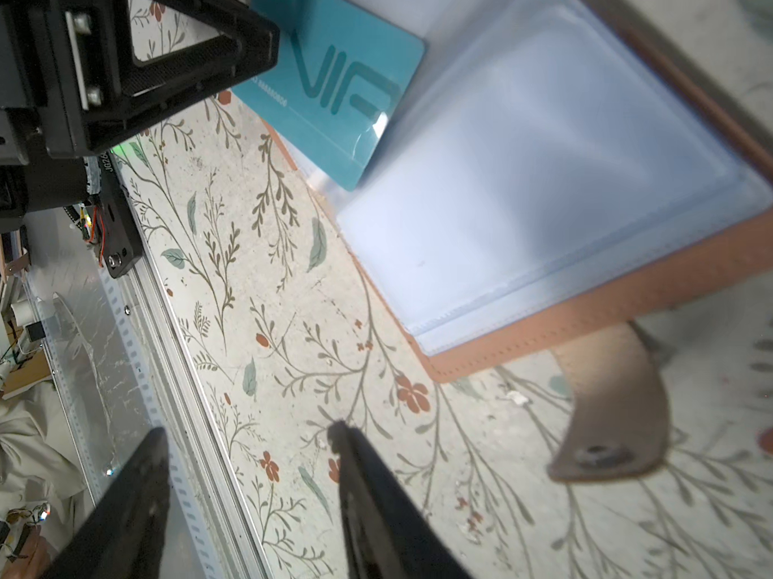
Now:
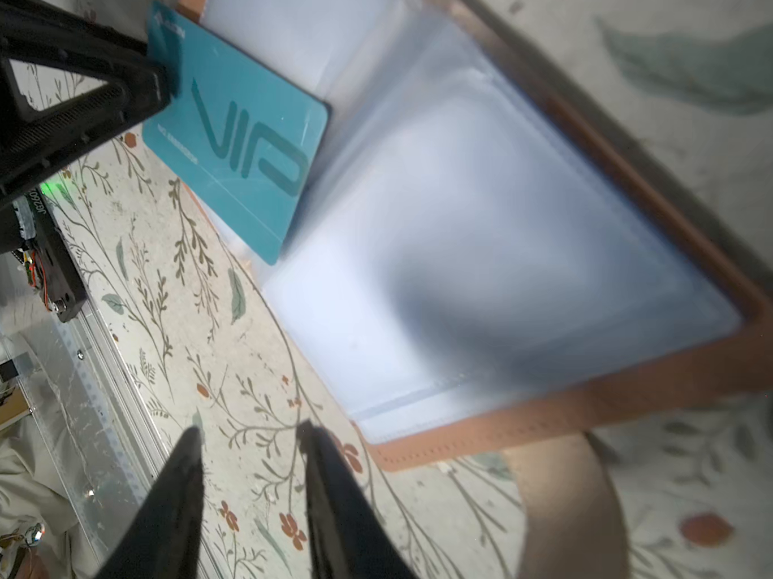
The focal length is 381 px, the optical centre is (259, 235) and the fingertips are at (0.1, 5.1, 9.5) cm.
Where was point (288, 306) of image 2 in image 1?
[360, 232]
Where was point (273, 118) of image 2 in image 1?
[370, 57]
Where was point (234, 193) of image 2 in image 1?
[320, 128]
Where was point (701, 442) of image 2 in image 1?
out of view
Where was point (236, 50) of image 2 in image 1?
[341, 0]
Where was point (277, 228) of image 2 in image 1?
[359, 156]
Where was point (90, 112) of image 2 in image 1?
[203, 65]
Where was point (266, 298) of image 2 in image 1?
[347, 238]
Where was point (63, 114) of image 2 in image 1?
[174, 67]
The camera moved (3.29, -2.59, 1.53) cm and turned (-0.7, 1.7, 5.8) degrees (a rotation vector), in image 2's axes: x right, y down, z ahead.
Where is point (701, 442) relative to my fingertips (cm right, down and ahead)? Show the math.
Same point in image 1: out of view, so can't triangulate
Estimated depth ≈ 7.6 cm
Right of the camera ≈ 8.9 cm
Down from the camera ≈ 3.9 cm
From the fingertips = (right, down, depth) - fingertips = (8.9, 3.9, 7.6) - (0.1, 5.1, 9.5) = (8.8, -1.2, -1.9) cm
Would closing now pinch that exact spot? no
